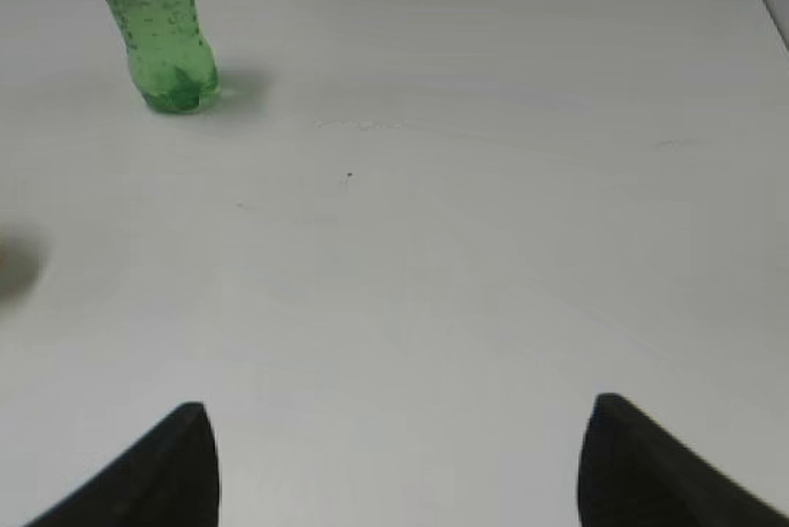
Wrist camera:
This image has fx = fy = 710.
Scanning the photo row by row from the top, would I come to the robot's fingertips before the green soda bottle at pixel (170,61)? no
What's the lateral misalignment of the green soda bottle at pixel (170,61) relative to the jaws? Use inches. left: 5.9 in
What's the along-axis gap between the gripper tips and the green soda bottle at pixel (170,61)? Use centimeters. 41.2 cm
